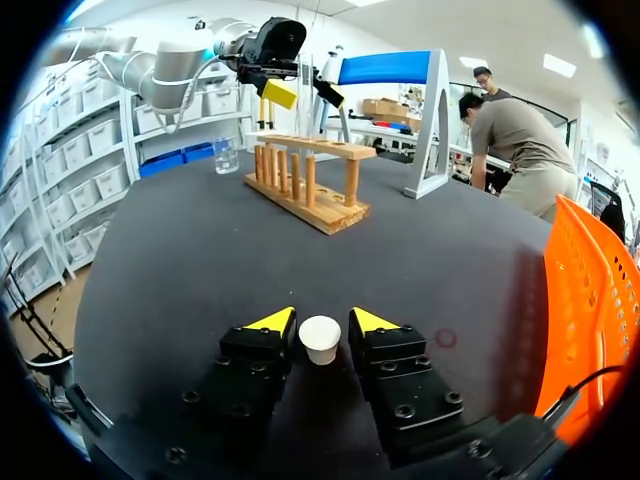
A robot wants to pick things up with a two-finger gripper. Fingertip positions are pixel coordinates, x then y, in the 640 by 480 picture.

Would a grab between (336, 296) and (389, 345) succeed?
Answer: No

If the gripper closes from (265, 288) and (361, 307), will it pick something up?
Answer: No

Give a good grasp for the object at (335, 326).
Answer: [[281, 348], [357, 346]]

